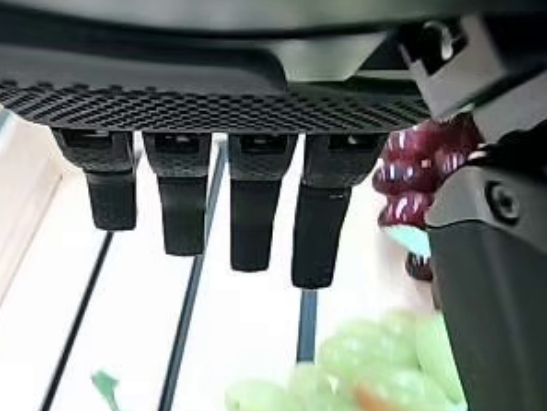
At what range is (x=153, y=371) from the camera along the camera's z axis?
0.286m

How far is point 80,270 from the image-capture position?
354 mm

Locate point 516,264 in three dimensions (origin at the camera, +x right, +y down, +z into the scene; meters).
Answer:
(0.028, 0.007, 0.069)

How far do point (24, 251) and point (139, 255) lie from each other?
0.307 feet

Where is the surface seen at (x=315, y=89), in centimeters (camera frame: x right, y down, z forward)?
(0.5, -1.4, 7.6)

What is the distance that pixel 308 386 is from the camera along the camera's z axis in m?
0.224

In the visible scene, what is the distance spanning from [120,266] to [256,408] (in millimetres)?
160

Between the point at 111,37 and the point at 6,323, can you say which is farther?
the point at 6,323

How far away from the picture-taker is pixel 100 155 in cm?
12.4

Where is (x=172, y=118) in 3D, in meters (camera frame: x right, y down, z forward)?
(-0.015, -0.012, 0.084)

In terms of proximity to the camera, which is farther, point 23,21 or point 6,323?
point 6,323

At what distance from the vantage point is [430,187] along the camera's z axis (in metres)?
0.278

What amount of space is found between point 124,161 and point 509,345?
0.298 feet

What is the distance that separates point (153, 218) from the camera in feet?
1.203

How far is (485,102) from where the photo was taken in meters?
0.068

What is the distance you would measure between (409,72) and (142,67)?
0.032 metres

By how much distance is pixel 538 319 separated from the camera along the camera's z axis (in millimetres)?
69

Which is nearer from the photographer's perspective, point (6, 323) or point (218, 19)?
point (218, 19)

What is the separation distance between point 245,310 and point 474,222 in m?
0.236

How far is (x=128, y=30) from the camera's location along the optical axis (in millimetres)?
60
